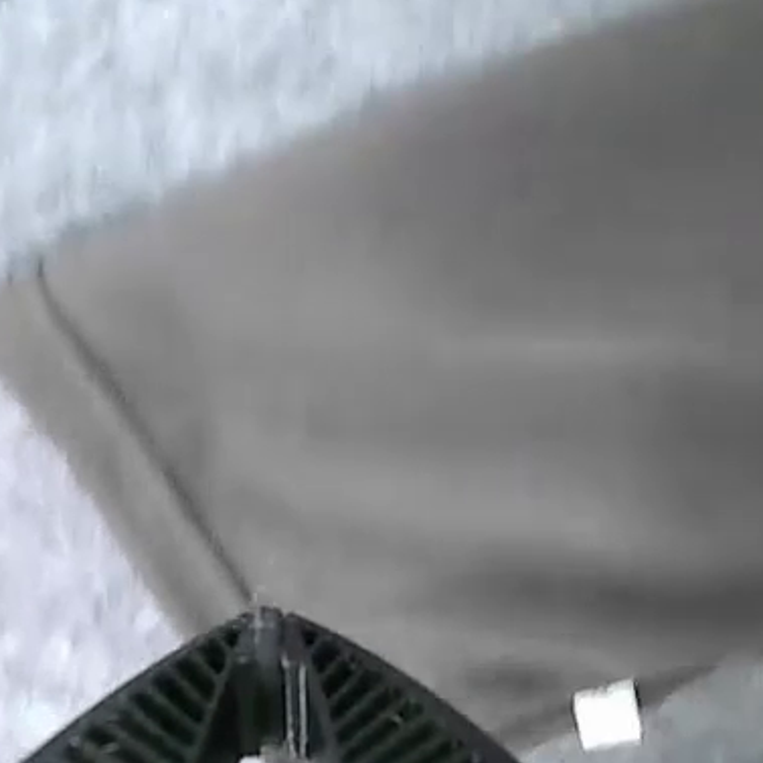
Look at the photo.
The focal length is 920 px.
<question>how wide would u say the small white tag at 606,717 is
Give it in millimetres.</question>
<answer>16 millimetres.</answer>
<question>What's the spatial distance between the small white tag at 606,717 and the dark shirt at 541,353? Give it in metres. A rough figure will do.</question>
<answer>0.10 metres.</answer>
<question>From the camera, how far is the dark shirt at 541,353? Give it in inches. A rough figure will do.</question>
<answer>8 inches.</answer>
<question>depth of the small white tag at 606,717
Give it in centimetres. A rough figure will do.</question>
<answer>24 centimetres.</answer>
